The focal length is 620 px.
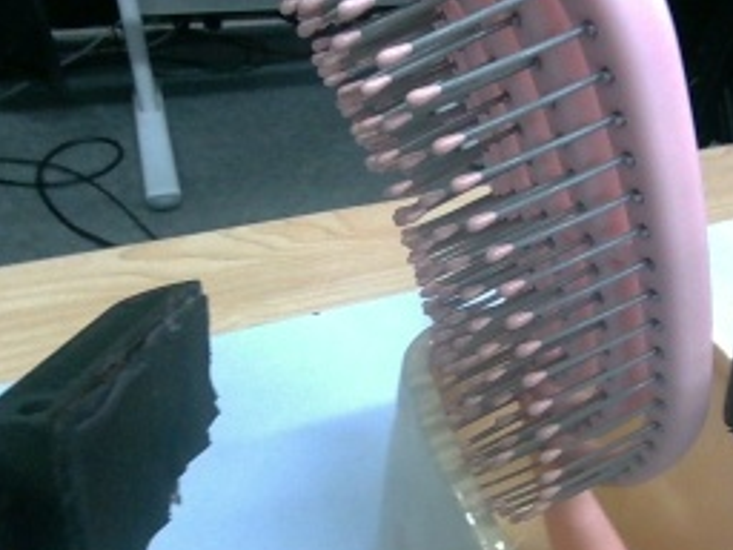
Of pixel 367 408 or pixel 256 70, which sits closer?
pixel 367 408

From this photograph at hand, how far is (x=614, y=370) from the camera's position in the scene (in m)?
0.087

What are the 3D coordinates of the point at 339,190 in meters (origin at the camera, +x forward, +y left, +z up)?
(1.424, 0.059, 0.190)

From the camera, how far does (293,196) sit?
139.7 cm

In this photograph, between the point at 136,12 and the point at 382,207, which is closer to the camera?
the point at 382,207

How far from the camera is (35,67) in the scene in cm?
142.1

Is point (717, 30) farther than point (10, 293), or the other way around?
point (717, 30)

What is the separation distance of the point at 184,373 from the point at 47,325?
0.831 feet

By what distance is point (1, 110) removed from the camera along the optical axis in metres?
1.570

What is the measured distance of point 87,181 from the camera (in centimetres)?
138.5

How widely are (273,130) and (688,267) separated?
1574mm

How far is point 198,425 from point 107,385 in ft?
0.074

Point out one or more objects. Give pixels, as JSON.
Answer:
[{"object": "pink hairbrush", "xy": [551, 210]}]

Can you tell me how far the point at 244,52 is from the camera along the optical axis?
187.1cm

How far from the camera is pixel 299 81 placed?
5.803 ft

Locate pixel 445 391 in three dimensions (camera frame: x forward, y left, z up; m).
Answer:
(0.125, -0.016, -0.024)

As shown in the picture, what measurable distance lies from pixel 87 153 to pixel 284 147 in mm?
440

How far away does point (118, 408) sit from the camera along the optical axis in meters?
0.070
